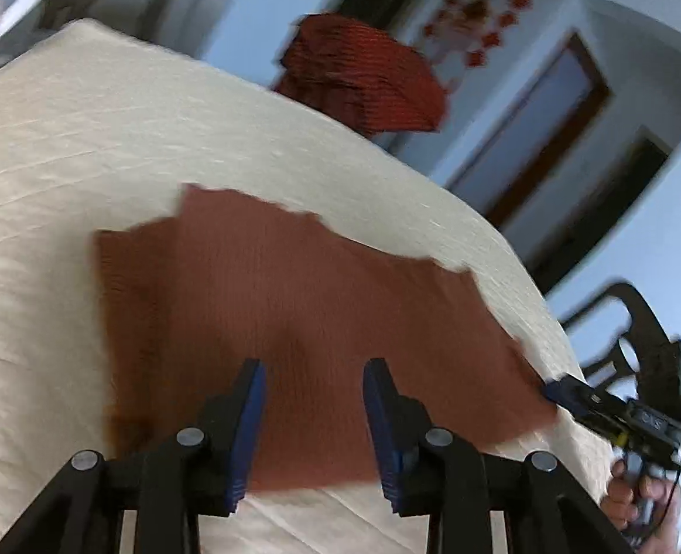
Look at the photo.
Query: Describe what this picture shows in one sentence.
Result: A two-jawed black gripper points at a rust-brown cloth lying on a cream-coloured padded surface, with a hand holding another device at the right and a room with pale walls behind.
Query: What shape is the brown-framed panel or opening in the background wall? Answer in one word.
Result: Rectangular
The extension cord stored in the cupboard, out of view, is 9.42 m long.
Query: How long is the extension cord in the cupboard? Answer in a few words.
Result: 9.42 m long
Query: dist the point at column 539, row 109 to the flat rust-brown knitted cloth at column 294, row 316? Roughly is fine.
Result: About 304 centimeters.
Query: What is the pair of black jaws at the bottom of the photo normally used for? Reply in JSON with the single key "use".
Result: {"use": "gripping and picking up objects"}
